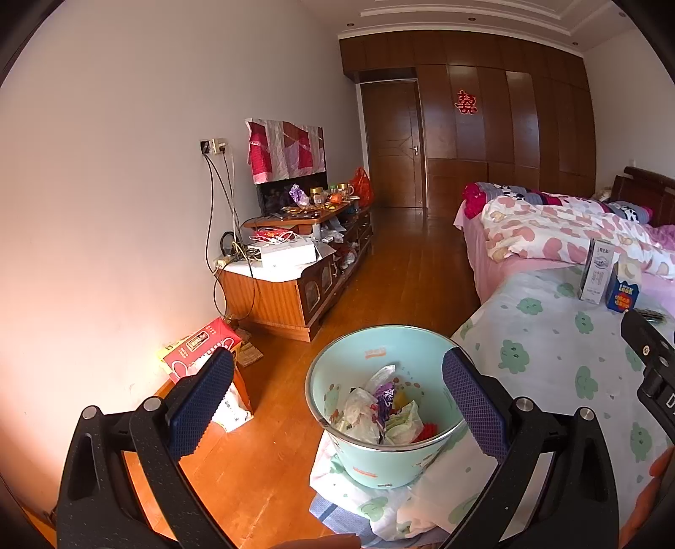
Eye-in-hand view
Measured from the camera, point 267,215 is 148 cm away.
Point 144,109 sits 69 cm from the camera.
The depth of point 360,112 is 345 cm.
From the camera's viewpoint, the farther of point 138,405 and point 335,390 is point 138,405.
The distance from the camera to point 517,123 is 228 cm.
Seen from the camera, point 401,262 lies at a depth of 207 cm.
